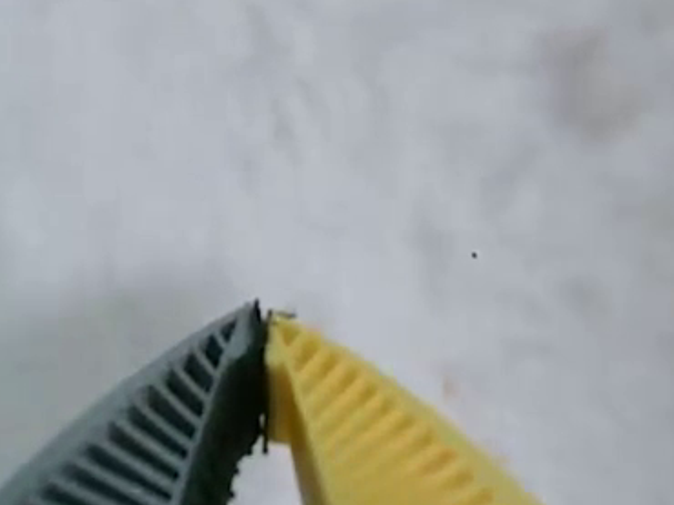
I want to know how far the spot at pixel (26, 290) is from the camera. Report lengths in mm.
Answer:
about 146 mm
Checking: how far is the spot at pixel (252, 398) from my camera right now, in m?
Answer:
about 0.119 m
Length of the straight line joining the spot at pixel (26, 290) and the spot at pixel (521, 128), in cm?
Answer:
about 9.4 cm
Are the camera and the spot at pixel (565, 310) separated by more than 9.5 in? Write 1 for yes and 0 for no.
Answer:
0
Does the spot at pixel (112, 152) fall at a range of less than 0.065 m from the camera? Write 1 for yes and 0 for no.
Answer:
0
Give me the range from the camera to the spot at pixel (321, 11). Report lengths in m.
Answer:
about 0.155 m
